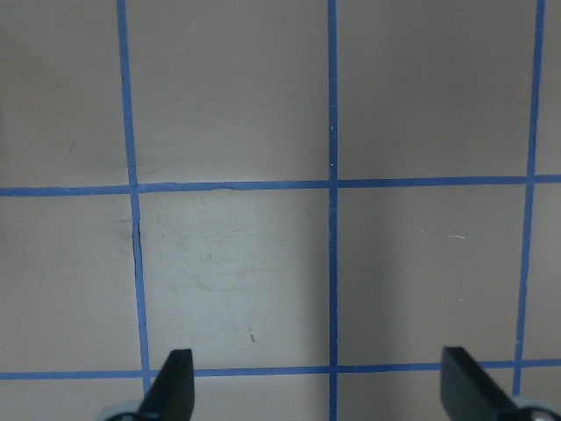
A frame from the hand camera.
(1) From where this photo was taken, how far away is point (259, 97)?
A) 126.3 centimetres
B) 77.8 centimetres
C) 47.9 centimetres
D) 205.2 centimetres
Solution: C
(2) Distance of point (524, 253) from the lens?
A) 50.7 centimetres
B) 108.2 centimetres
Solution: A
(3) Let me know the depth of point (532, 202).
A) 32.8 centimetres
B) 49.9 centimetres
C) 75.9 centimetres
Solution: B
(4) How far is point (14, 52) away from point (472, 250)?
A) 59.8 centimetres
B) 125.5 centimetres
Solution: A
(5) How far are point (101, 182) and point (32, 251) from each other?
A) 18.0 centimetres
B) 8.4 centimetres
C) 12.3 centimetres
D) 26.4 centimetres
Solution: C
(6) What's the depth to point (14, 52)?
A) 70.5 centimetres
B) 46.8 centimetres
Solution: B
